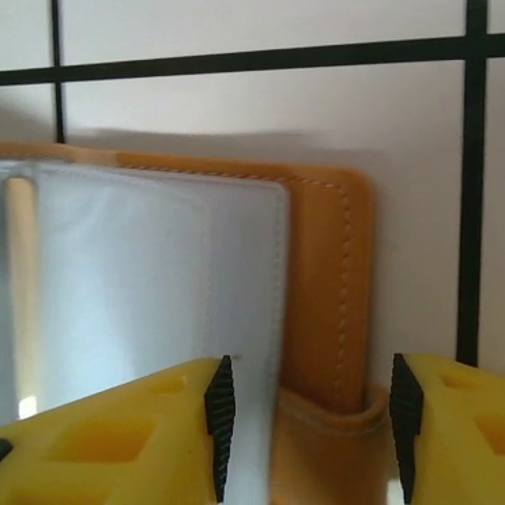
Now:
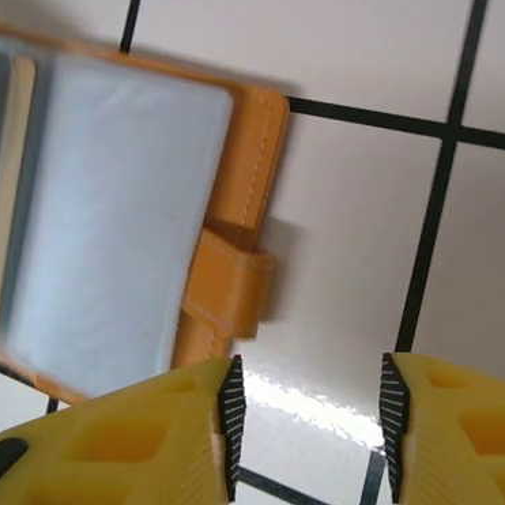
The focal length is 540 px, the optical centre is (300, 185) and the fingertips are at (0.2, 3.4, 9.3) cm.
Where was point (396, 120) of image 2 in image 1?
[401, 48]
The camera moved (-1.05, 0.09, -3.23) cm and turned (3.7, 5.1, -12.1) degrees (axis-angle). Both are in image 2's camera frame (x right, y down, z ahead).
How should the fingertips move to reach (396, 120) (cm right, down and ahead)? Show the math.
Match in image 1: (401, 48)
Lens distortion: small
Without the rotation = (401, 48) rotated by (-3.7, -5.1, 12.1) degrees = (373, 104)
Disparity in x = 373 - 396 = -23 px
Pixels from centre = 373 - 300 = 73 px
Depth = (focal length × move right - pixels from centre × move ahead) / disparity = (540 × (-1.05) - 73 × (-3.23)) / (-23) = (-567 - (-235.79)) / (-23) = -331.21 / (-23) = 14.4 cm
Right of the camera = (x - centre x) × depth / focal length = (396 - 300) × 14.4 / 540 = 2.6 cm
Down from the camera = (y - centre y) × depth / focal length = (120 - 185) × 14.4 / 540 = -1.7 cm
Offset = (right, down, depth) - fingertips = (2.6, -1.7, 14.4) - (0.2, 3.4, 9.3) = (2.4, -5.1, 5.1) cm
Between the fingers? no
